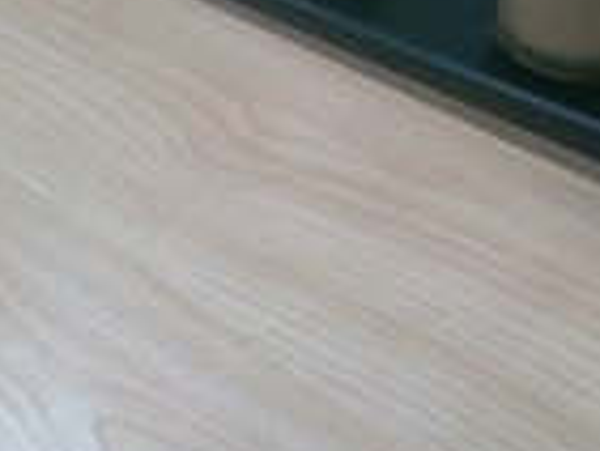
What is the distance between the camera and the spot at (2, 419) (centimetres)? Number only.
23.6
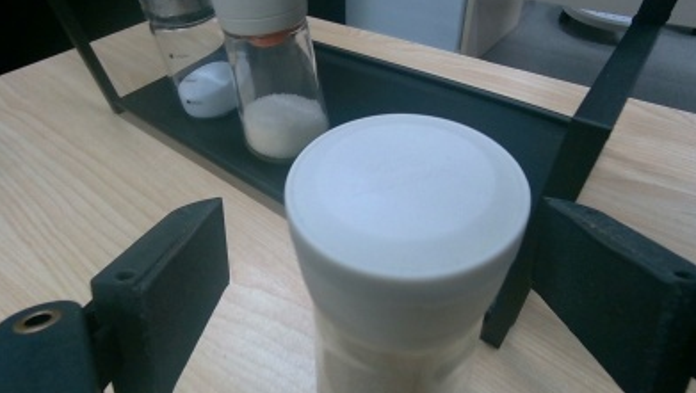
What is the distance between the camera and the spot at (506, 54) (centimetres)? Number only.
179.4
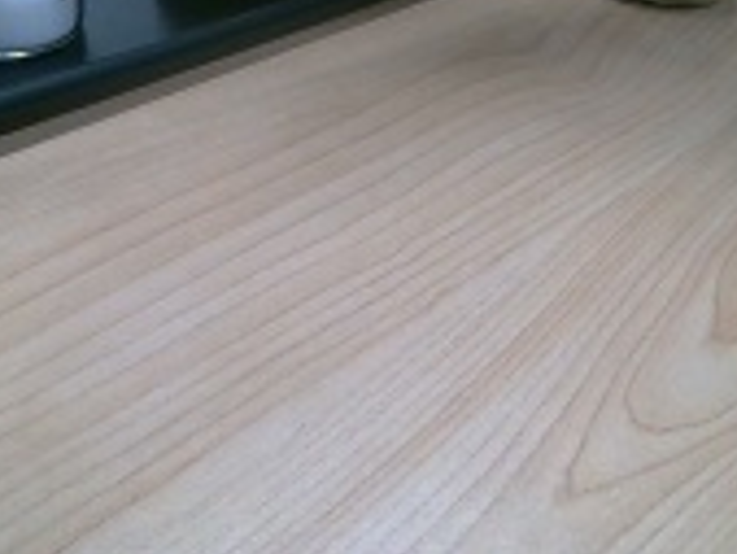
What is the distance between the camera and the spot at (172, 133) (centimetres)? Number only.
29.4
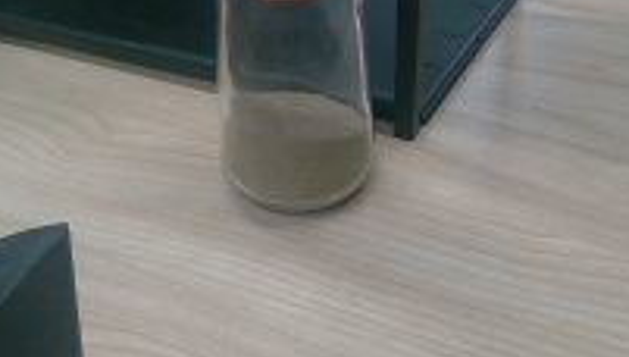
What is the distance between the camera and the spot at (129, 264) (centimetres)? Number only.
27.2
